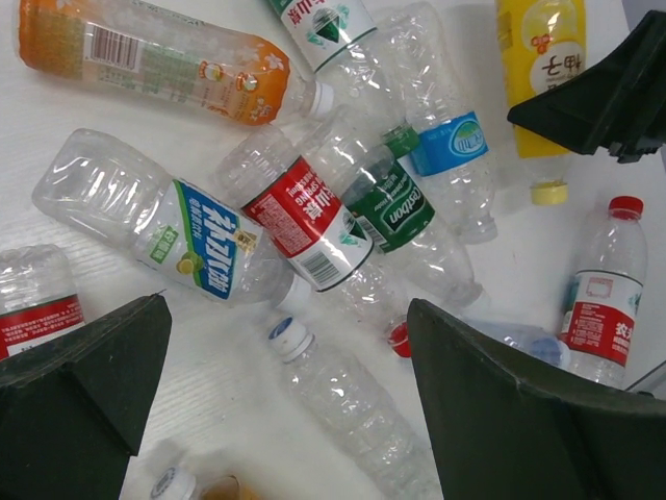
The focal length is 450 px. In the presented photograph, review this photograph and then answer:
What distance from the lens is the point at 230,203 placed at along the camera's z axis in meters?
0.36

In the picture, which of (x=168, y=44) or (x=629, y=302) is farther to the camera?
(x=629, y=302)

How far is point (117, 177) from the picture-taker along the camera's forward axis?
0.893ft

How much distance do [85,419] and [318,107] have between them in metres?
0.31

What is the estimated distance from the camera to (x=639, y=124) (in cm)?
34.3

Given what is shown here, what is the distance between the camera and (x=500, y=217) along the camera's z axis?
49.8 centimetres

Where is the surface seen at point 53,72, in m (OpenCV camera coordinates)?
(-0.184, -0.117, 0.284)

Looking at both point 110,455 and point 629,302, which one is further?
point 629,302

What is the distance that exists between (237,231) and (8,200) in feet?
0.53

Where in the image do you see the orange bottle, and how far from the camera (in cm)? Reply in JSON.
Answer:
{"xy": [156, 57], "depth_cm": 29.3}

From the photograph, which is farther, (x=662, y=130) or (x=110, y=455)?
(x=662, y=130)

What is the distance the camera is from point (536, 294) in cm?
51.7

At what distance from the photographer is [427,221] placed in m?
0.38

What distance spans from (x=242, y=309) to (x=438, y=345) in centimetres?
27.4

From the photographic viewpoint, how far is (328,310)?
40.3cm

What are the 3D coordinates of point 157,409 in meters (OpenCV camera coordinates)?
(-0.134, 0.122, 0.335)

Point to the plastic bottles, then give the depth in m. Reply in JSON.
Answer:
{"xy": [303, 221], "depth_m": 0.330}

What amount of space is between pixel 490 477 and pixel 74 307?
0.27 metres

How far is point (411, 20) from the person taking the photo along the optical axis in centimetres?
40.0
